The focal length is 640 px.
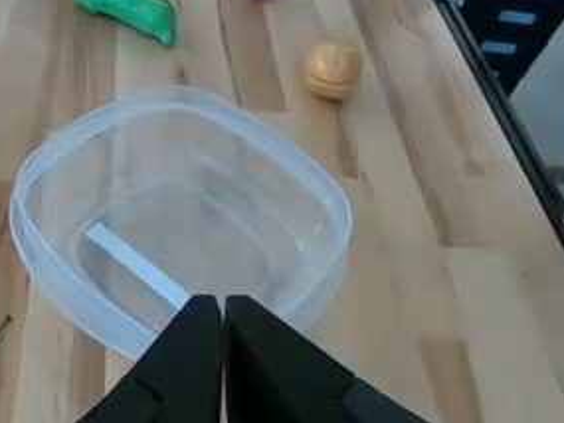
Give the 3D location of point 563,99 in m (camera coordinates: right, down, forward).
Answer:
(0.859, -0.348, 2.167)

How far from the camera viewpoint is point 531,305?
0.441m

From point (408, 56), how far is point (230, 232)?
0.282 meters

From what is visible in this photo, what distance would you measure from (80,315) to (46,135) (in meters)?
0.148

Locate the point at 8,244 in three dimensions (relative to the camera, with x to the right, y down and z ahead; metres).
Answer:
(-0.161, 0.019, 0.358)

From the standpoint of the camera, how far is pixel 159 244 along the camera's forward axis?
15.26 inches

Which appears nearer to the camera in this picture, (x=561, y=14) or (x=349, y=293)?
(x=349, y=293)

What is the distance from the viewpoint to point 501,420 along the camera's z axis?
37.9 centimetres

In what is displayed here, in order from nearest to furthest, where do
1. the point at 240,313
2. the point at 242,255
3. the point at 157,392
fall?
the point at 157,392 < the point at 240,313 < the point at 242,255

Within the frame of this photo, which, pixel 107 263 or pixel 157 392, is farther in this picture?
pixel 107 263

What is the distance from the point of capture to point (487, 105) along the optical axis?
58.1 cm

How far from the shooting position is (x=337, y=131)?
1.653 feet

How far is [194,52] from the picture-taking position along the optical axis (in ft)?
1.716

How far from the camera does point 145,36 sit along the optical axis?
0.520m

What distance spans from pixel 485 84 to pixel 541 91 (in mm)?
1715

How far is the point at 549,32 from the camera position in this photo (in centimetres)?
85.0

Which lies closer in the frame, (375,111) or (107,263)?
(107,263)

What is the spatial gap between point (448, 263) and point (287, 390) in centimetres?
38.9

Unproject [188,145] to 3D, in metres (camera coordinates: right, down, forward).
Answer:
(-0.067, -0.047, 0.450)

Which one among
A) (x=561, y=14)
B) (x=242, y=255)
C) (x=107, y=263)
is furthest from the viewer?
(x=561, y=14)

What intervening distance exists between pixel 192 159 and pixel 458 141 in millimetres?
220

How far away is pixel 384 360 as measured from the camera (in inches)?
15.02

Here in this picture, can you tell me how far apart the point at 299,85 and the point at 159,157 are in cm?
15.0
